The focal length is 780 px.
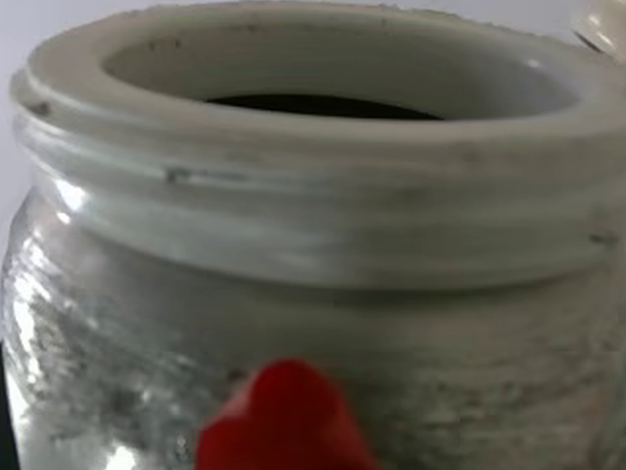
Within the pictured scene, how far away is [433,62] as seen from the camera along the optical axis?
7.1cm

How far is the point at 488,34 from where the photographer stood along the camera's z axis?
7.0cm

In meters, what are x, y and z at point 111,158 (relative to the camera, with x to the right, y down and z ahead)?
(-0.014, -0.005, 0.054)

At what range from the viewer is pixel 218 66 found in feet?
0.22

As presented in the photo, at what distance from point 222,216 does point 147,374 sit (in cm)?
1.3

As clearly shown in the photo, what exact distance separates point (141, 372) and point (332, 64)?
1.28 inches

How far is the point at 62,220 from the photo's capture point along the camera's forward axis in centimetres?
5.8

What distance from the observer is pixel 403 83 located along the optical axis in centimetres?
7.2

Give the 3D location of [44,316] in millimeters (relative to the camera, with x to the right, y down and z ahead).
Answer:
(-21, 6, 58)

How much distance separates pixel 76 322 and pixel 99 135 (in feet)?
0.05

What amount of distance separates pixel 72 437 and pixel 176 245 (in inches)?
0.65

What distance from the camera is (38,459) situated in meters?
0.06

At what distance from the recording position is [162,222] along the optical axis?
0.179 feet

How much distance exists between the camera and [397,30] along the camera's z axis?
7.0cm

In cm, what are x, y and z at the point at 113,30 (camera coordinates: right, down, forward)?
(-1.7, -1.7, 6.4)

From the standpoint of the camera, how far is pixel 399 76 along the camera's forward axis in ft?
0.23

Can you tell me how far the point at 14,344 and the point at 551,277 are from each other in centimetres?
4.3
